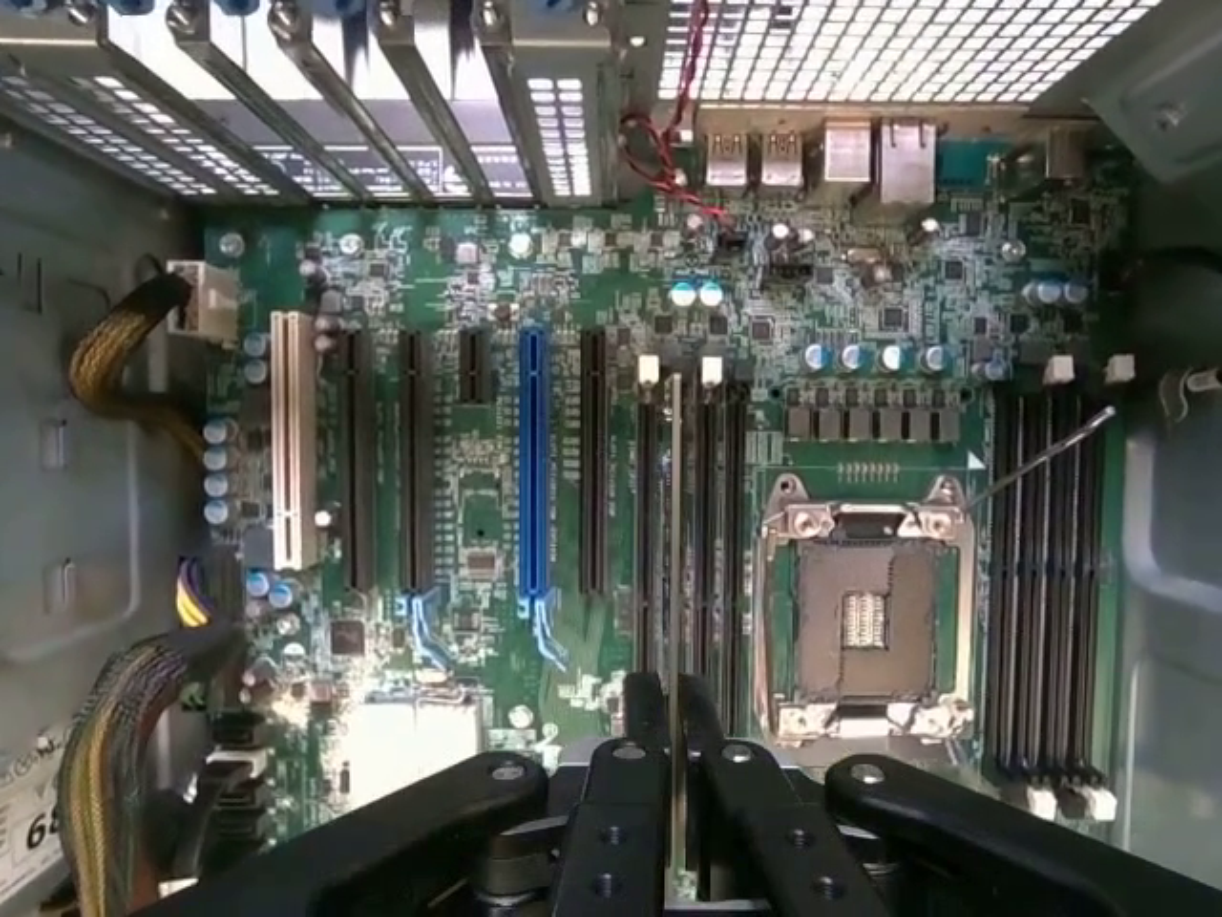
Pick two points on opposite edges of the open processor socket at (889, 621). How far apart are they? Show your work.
Physical span ~ 7.8 cm
Edge pixels: (752, 620), (972, 622)
Apparent span = sqrt((972 - 752)**2 + (622 - 620)**2) = 220 px
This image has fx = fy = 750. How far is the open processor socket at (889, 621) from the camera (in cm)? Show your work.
Depth = focal length * physical span / apparent span = 750 * 7.8 / 220 = 26.6 cm
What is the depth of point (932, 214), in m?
0.258
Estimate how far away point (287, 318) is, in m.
0.246
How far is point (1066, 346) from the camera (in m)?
0.258
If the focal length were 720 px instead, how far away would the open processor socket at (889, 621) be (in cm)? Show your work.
Depth = focal length * physical span / apparent span = 720 * 7.8 / 220 = 25.5 cm
